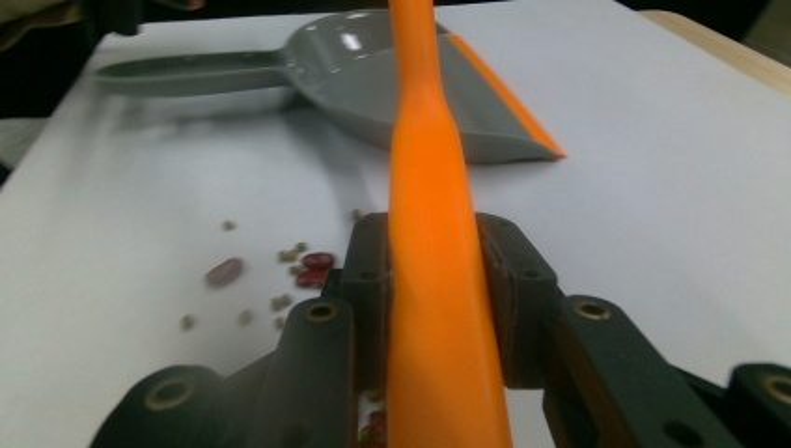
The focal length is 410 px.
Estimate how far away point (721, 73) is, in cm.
31.0
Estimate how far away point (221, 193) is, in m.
0.211
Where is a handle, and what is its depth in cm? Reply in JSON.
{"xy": [191, 75], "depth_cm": 22.7}
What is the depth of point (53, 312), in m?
0.161
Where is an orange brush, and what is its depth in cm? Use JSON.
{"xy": [446, 400], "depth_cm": 6.8}
